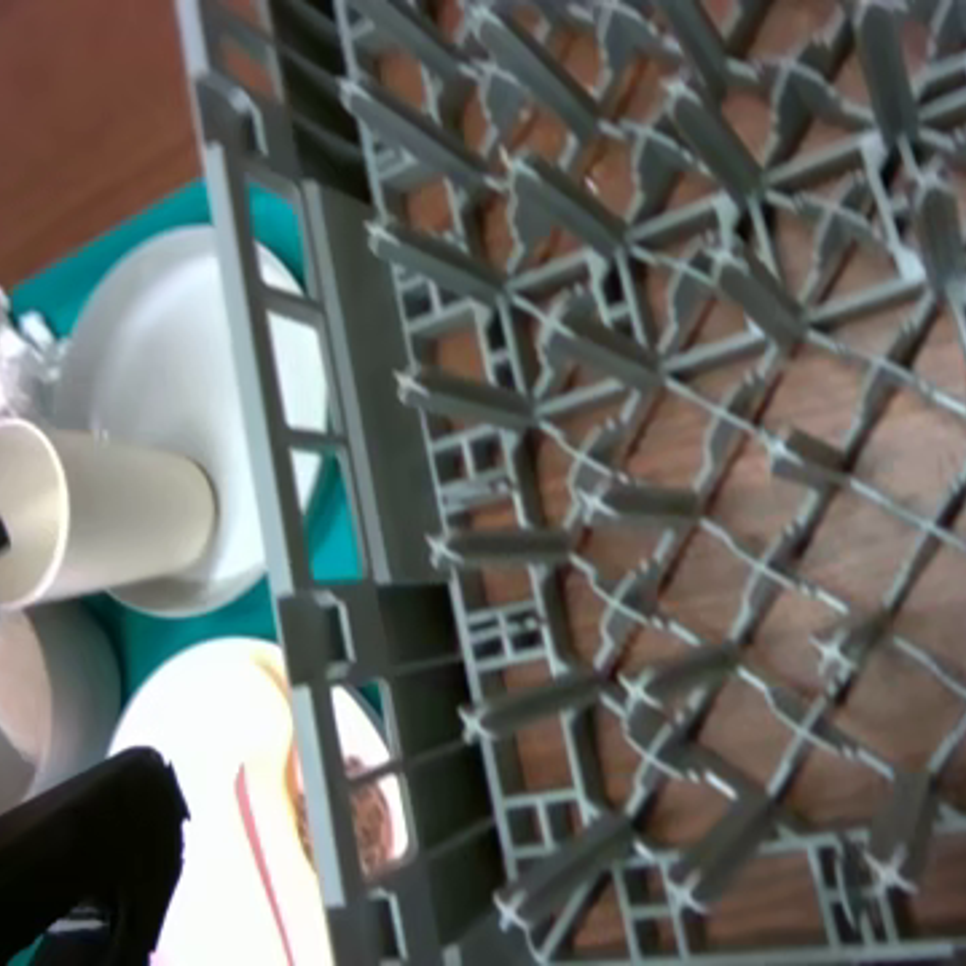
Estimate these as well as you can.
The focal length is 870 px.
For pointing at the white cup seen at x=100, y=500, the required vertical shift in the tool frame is down.
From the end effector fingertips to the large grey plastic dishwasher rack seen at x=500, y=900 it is 16.9 centimetres.
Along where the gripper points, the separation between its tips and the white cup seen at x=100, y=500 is 24.2 centimetres.
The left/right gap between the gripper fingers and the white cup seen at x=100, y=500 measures 19.8 centimetres to the left.
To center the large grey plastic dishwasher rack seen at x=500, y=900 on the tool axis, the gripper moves 2.4 centimetres to the left and 13.5 centimetres down.
